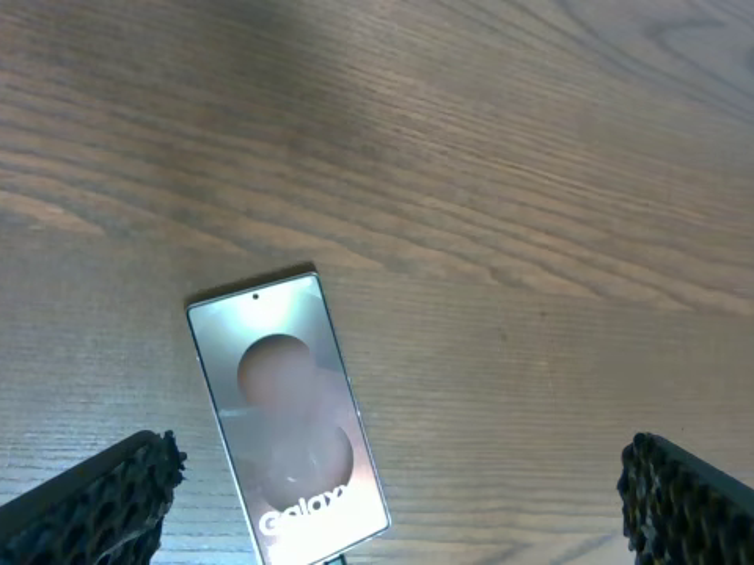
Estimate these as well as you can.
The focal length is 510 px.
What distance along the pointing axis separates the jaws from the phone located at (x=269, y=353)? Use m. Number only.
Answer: 0.169
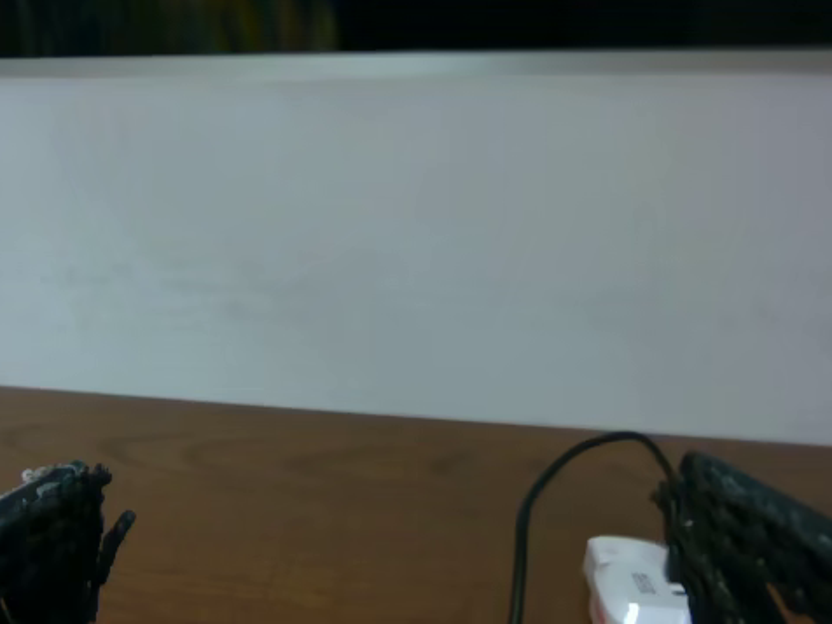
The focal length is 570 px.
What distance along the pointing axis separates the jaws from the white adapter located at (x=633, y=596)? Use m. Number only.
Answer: 0.148
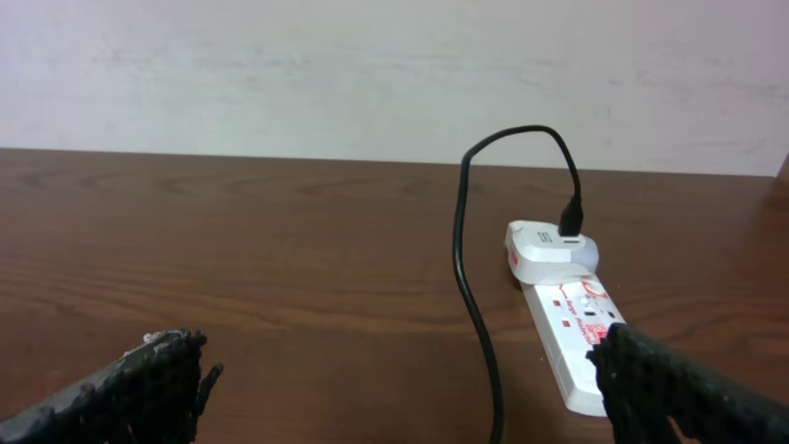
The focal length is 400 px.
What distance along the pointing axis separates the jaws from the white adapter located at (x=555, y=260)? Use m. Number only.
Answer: 0.209
